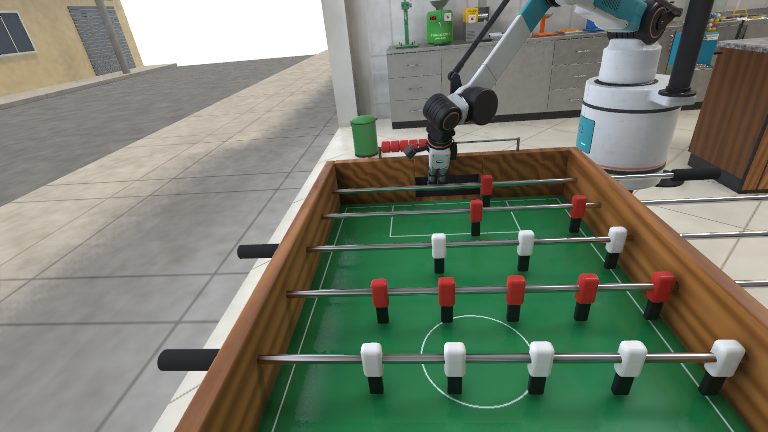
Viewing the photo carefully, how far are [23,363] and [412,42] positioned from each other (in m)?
4.132

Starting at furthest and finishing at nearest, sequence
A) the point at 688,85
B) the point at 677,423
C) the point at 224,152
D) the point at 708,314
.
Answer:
the point at 224,152 → the point at 688,85 → the point at 708,314 → the point at 677,423

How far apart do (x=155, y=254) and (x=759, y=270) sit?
344.1 centimetres

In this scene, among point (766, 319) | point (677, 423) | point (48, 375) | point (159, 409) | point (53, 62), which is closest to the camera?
point (766, 319)

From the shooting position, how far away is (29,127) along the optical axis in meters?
7.469

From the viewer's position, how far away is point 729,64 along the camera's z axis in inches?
101.99

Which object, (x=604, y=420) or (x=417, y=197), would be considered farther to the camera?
(x=417, y=197)

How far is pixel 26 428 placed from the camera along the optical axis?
145.5cm

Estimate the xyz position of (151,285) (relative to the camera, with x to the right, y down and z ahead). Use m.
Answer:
(-1.356, 0.405, 2.210)

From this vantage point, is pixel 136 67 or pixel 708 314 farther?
pixel 136 67

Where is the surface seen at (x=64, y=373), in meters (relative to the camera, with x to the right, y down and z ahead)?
(-1.417, 0.698, 1.680)

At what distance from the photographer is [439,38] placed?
4.267m

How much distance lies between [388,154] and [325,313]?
3.206 m

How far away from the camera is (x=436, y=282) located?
827 millimetres

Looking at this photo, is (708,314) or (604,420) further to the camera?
(708,314)

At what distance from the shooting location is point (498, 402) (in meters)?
0.569

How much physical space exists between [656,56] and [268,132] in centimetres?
457.7

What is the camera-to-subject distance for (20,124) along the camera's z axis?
7.835 metres

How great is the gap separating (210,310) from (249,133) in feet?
11.822

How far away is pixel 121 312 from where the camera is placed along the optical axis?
2017 millimetres

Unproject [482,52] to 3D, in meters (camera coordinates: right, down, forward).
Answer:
(1.072, -1.779, 4.124)

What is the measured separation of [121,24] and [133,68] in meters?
1.788

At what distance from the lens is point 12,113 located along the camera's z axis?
9.208 meters
